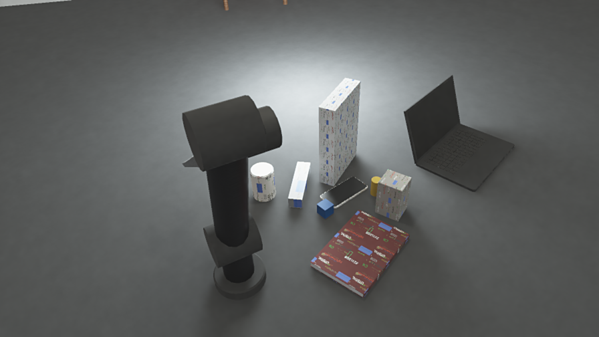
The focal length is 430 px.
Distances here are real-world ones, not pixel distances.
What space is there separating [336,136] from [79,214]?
85.2 cm

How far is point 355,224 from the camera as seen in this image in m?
1.284

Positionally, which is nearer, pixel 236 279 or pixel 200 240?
pixel 236 279

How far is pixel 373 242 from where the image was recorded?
4.030 ft

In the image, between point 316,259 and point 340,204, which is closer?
point 316,259

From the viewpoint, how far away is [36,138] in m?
1.728

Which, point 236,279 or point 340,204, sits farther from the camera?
point 340,204

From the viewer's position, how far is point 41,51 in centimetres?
238.1

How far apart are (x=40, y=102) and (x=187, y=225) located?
112.6cm

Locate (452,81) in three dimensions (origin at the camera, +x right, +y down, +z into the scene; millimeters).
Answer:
(567, -322, 1603)

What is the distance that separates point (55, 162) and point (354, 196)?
110.2 cm

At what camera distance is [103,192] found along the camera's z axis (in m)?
1.462

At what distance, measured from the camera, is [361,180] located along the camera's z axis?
1.459 meters

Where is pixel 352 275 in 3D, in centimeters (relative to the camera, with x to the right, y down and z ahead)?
(14.0, 28.3, 114.3)

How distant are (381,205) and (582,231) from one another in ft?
1.897

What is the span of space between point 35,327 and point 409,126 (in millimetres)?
1212

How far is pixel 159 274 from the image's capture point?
3.909 ft

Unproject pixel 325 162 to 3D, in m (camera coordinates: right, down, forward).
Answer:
(0.085, -0.020, 1.393)

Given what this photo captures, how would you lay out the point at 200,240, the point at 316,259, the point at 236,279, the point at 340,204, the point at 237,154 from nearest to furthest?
1. the point at 237,154
2. the point at 236,279
3. the point at 316,259
4. the point at 200,240
5. the point at 340,204

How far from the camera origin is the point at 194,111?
716 mm

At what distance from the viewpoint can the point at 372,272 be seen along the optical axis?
1149 millimetres

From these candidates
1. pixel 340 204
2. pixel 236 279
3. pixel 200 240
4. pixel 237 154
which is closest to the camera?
pixel 237 154

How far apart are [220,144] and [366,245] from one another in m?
0.655
